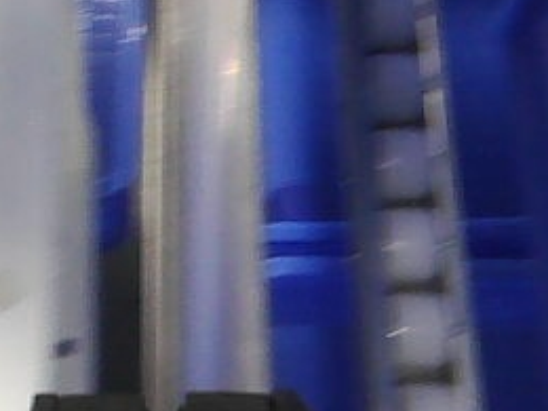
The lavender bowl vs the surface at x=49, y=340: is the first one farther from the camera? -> I don't see any lavender bowl in this image.
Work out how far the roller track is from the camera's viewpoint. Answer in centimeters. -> Looks like 42.2 cm.
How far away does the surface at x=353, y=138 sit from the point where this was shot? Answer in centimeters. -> About 43.6 cm from the camera.
